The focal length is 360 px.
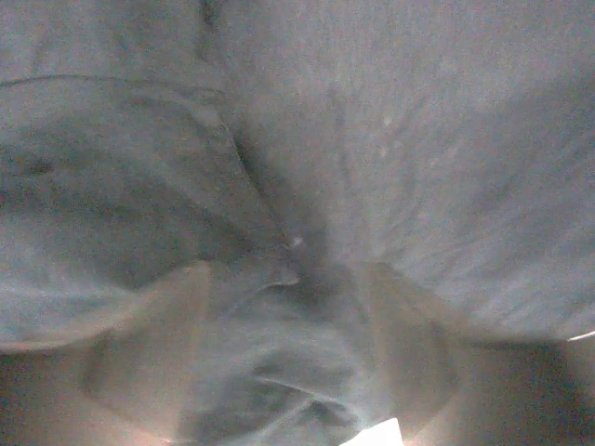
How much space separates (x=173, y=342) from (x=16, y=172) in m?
0.109

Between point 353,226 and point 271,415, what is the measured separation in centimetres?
12.3

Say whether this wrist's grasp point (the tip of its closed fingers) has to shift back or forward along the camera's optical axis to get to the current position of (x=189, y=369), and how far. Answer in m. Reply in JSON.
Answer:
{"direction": "back", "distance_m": 0.052}

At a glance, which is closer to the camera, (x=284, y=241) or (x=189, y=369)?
(x=189, y=369)

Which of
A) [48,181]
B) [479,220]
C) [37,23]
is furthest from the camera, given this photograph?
[479,220]

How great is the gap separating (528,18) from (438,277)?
0.402 ft

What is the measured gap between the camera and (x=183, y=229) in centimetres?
15.5

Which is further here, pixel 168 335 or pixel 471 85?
pixel 471 85

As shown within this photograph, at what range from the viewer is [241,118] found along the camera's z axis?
14.8cm

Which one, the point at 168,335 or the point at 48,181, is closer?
the point at 168,335

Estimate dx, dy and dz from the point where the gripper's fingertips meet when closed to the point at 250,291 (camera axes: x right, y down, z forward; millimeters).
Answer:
(-15, 14, 19)

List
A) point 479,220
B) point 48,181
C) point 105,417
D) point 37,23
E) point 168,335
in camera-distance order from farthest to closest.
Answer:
point 479,220 → point 48,181 → point 37,23 → point 168,335 → point 105,417

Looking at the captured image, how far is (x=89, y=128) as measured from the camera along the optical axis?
5.44 inches

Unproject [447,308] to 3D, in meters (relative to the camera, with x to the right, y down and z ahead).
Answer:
(0.085, 0.047, 0.202)

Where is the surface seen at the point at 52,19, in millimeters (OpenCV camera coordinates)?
(-78, -67, 117)

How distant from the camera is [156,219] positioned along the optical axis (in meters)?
0.153

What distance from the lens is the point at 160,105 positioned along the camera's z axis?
5.49 inches

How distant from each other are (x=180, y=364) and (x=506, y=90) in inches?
6.48

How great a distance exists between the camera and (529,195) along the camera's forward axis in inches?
7.04

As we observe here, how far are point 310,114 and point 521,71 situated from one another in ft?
0.300

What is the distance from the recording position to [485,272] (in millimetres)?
196

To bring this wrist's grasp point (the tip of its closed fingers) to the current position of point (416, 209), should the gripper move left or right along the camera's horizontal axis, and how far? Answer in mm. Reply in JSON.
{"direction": "right", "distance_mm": 64}

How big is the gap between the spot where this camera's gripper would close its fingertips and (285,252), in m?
0.020

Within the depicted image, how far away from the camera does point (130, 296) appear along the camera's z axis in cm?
15.6

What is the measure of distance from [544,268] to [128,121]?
0.728 ft

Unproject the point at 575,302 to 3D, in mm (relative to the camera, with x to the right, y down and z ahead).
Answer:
(170, 47, 216)

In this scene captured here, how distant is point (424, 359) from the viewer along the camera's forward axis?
5.2 cm
